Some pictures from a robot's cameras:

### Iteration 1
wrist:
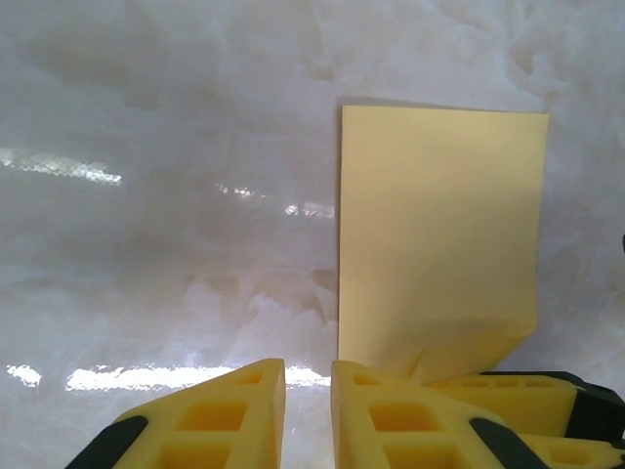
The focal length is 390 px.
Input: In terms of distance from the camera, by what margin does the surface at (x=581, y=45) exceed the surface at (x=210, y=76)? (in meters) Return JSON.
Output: {"answer_m": 0.044}
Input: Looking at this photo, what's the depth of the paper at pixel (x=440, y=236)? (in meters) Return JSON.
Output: {"answer_m": 0.153}
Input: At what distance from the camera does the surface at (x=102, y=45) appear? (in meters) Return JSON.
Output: {"answer_m": 0.103}
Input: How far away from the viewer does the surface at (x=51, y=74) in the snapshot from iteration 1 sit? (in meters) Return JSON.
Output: {"answer_m": 0.101}

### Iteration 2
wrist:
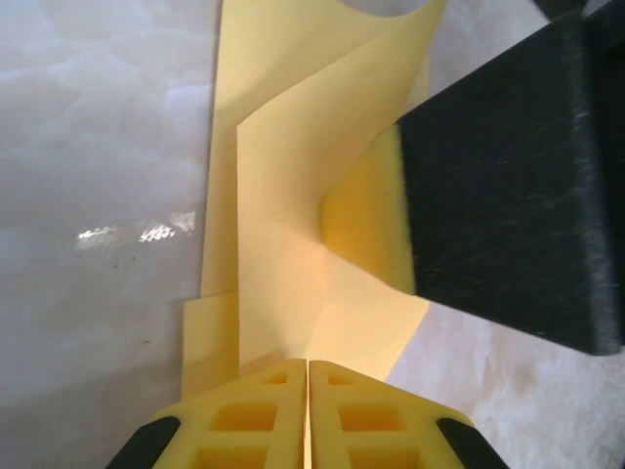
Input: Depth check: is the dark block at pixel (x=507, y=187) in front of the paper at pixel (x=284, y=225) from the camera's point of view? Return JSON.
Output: {"answer": true}
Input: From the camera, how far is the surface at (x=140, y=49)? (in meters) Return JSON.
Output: {"answer_m": 0.088}
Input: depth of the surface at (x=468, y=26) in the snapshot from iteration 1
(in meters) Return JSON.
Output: {"answer_m": 0.139}

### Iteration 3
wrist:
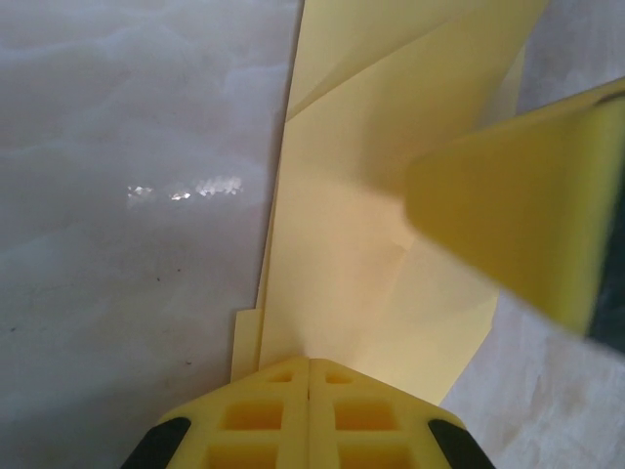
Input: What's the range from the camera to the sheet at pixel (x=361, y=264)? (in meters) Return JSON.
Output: {"answer_m": 0.102}

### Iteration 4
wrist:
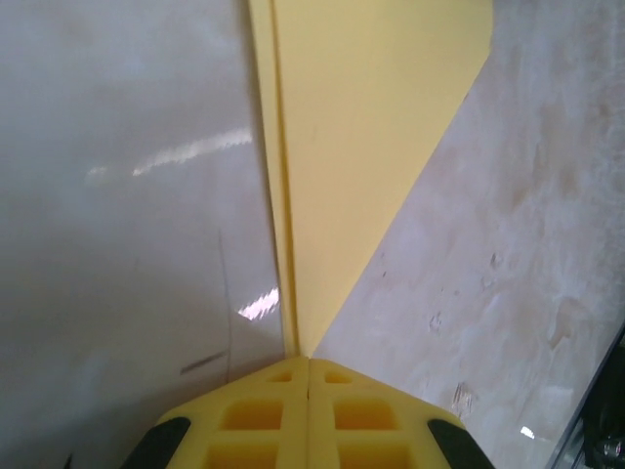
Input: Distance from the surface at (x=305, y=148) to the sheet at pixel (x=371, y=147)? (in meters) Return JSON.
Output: {"answer_m": 0.023}
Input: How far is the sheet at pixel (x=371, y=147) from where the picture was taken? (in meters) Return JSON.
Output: {"answer_m": 0.105}
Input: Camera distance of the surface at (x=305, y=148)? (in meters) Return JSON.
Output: {"answer_m": 0.091}
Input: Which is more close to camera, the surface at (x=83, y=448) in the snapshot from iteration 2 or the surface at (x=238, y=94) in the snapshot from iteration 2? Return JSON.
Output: {"answer": "surface at (x=83, y=448) in the snapshot from iteration 2"}
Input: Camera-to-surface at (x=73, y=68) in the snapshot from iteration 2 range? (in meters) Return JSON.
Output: {"answer_m": 0.080}
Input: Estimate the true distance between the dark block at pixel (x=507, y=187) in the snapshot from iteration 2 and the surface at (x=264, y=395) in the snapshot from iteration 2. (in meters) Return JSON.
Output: {"answer_m": 0.056}
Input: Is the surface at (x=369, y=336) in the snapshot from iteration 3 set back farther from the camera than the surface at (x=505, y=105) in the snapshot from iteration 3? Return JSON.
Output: {"answer": false}
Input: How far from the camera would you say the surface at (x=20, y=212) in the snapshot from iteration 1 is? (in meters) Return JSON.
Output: {"answer_m": 0.104}
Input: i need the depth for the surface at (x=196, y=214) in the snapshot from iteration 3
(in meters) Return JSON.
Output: {"answer_m": 0.076}
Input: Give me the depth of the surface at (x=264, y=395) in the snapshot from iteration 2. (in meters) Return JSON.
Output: {"answer_m": 0.072}
